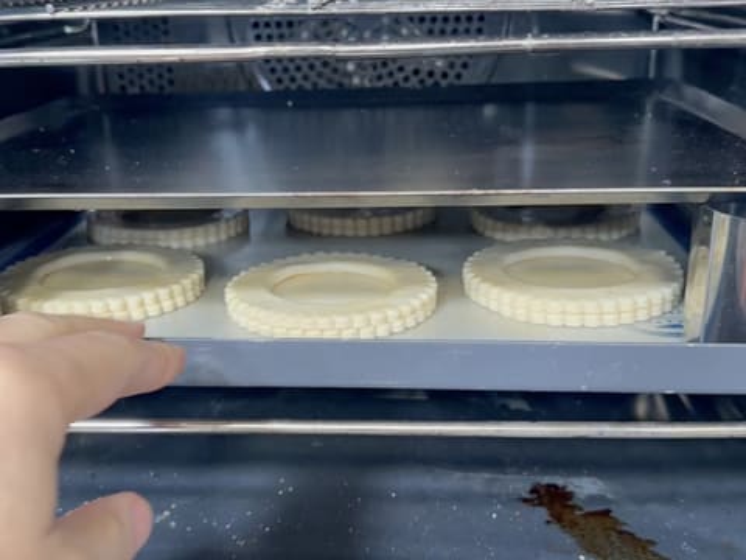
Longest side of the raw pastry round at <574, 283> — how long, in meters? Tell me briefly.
Along its longest axis, the raw pastry round at <574, 283> measures 0.105 m.
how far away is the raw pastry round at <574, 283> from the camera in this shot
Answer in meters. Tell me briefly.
The range from the camera to the raw pastry round at <574, 283> is 0.652 m.
